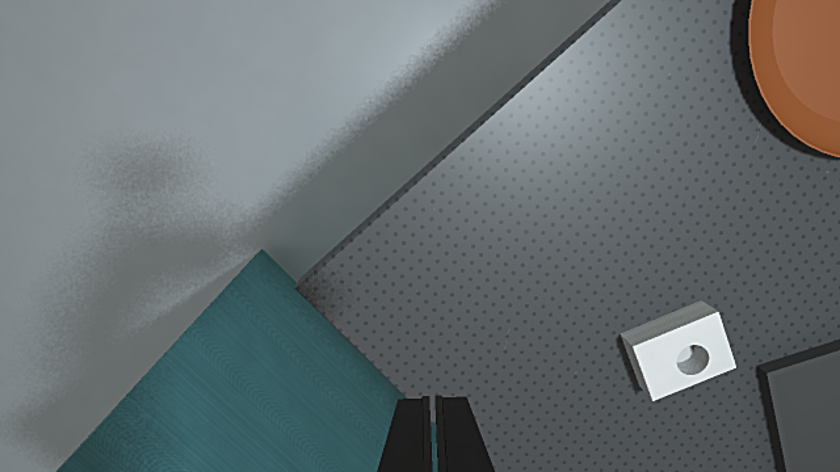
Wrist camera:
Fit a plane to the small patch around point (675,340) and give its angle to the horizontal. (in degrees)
0
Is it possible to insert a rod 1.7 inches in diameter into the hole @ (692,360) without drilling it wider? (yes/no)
No.
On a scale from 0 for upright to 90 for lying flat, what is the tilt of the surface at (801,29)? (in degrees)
90
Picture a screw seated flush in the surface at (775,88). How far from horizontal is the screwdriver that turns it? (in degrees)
67
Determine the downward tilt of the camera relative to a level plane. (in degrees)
76
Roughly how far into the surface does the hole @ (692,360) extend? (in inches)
0.8
